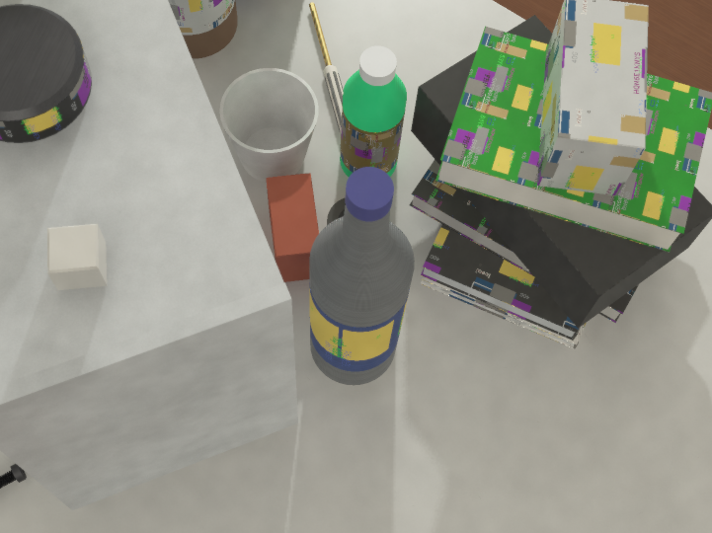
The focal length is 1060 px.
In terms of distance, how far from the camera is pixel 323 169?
100.0 cm

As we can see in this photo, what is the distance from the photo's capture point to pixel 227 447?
0.883 meters

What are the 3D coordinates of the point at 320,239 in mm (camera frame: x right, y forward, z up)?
(-25, 752, 19)

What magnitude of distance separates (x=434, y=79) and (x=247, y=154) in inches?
6.94

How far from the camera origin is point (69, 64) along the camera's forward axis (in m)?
0.649

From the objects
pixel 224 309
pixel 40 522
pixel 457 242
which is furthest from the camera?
pixel 457 242

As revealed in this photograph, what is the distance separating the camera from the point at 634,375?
0.931 m

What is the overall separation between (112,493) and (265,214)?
284 mm

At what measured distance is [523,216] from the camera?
2.805 feet

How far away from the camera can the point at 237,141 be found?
91.6 cm

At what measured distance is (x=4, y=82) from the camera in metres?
0.643

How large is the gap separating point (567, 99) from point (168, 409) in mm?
357

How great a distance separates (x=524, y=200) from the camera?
0.839m

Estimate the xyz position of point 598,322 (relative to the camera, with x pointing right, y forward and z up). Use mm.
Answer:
(219, 950, -50)

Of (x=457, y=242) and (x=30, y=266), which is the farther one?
(x=457, y=242)

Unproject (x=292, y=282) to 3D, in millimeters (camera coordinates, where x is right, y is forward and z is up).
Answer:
(-57, 954, -15)

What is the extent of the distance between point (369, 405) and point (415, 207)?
0.182 m

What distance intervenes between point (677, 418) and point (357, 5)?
0.512 m

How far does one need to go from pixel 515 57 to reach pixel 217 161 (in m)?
0.309

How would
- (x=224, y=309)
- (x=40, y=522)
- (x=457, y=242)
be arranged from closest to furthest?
(x=224, y=309) < (x=40, y=522) < (x=457, y=242)

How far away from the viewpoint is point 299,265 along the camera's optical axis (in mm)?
921

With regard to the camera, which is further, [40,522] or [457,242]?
[457,242]

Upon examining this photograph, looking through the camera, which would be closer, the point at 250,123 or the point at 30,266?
the point at 30,266
